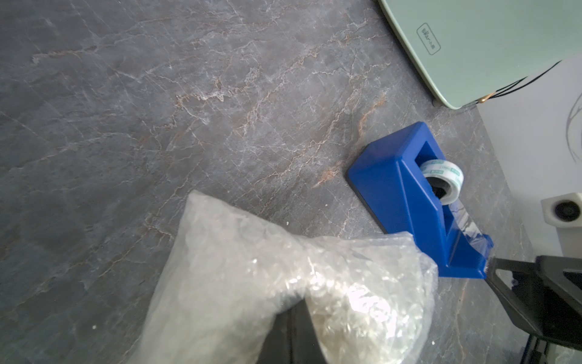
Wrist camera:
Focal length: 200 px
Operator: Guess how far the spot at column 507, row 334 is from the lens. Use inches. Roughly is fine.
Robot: Close to 13 inches.
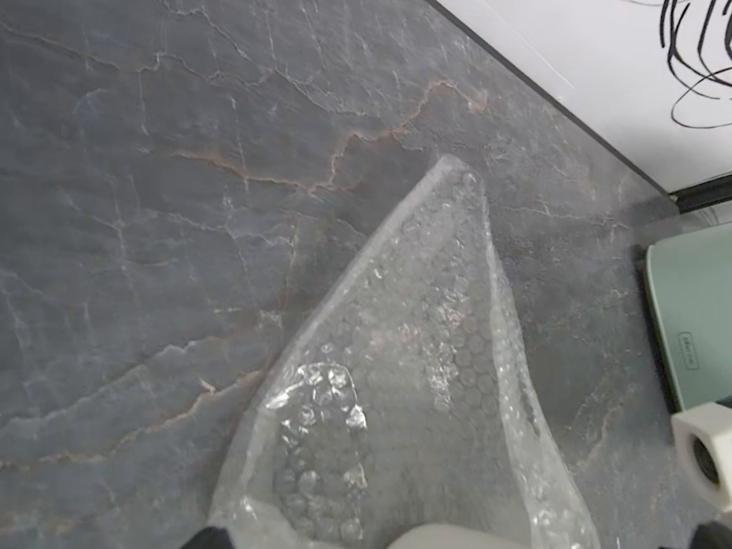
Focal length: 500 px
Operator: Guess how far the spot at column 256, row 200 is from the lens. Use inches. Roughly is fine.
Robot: Close to 10 inches.
